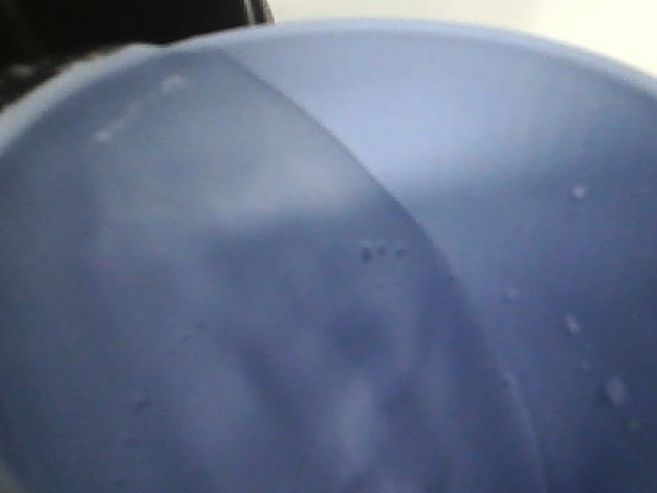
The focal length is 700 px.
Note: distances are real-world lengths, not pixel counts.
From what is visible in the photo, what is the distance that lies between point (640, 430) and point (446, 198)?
0.123 ft

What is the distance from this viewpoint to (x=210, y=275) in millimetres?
83

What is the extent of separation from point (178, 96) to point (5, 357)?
1.23 inches

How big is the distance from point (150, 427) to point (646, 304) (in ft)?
0.176

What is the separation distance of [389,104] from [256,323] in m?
0.031

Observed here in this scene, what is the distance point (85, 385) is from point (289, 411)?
0.021 meters

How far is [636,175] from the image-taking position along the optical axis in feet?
0.255

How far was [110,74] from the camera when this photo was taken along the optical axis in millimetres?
73

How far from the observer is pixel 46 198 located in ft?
0.227

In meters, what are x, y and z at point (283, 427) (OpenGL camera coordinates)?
(-0.005, -0.019, -0.076)

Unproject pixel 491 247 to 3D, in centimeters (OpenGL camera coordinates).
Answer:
(2.0, 0.0, -8.7)

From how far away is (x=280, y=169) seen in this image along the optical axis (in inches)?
3.71

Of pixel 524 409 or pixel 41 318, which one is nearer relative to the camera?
pixel 41 318

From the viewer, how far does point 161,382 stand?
73 millimetres

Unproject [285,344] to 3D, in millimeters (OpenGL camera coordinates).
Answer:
(-5, -11, -82)

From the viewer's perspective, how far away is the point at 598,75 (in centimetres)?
7.9

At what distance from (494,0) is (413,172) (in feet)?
0.915

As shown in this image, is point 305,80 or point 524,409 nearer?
point 305,80

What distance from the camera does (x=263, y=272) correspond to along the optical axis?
88 millimetres

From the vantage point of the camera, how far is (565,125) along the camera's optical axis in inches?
3.10
